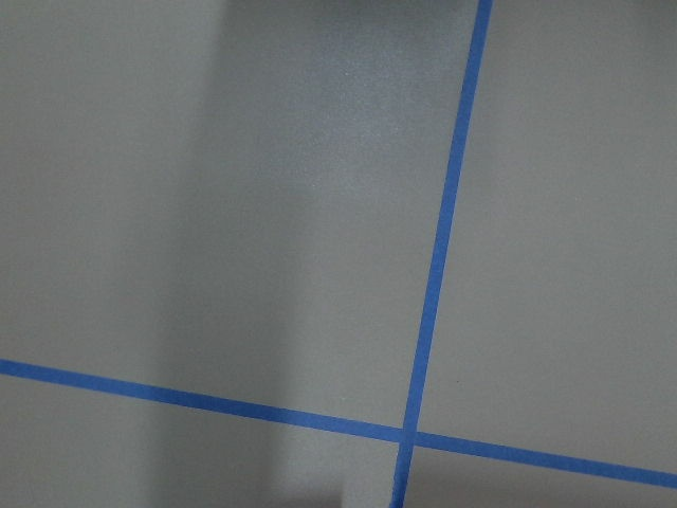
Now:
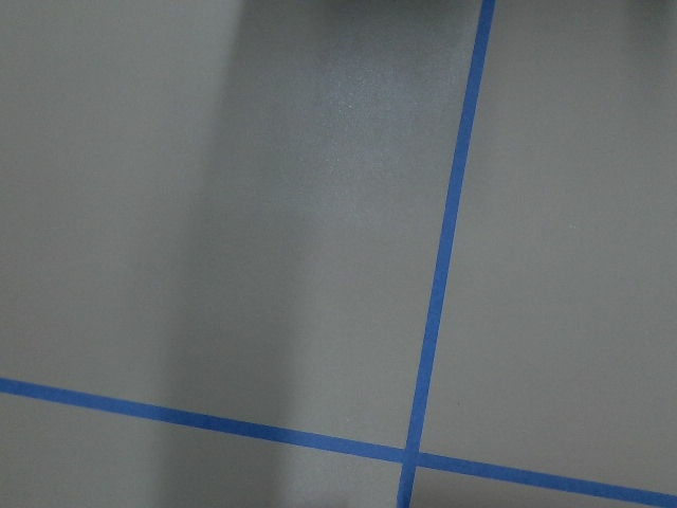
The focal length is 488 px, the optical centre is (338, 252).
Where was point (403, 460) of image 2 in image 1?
[400, 440]
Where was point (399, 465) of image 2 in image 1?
[396, 444]
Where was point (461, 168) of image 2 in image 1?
[462, 139]
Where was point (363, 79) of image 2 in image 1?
[360, 46]
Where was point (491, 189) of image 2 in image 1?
[493, 162]
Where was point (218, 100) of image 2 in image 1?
[208, 67]
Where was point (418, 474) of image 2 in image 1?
[415, 454]
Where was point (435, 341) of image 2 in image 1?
[434, 318]
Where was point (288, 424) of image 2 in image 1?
[282, 404]
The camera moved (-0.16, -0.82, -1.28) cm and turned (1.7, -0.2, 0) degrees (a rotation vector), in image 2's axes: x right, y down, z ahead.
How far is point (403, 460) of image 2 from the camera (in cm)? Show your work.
Match in image 1: (400, 440)
Lens distortion: small
Corrected for the turn = (400, 440) rotated by (-1.7, 0.2, 0) degrees = (402, 457)
Parallax in y = 457 − 460 = -3 px, too small to triangulate
Depth ≈ 35.4 cm
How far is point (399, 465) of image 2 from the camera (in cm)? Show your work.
Match in image 1: (396, 444)
Lens distortion: small
Corrected for the turn = (396, 444) rotated by (-1.7, 0.2, 0) degrees = (398, 461)
Parallax in y = 461 − 465 = -4 px, too small to triangulate
Depth ≈ 35.3 cm
